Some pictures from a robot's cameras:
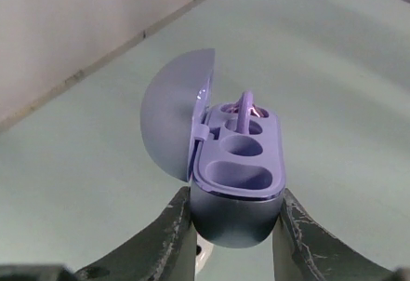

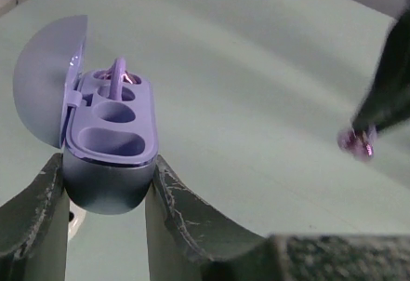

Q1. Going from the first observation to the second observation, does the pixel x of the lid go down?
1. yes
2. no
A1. 1

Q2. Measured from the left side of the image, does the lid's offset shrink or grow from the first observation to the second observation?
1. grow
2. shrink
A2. 2

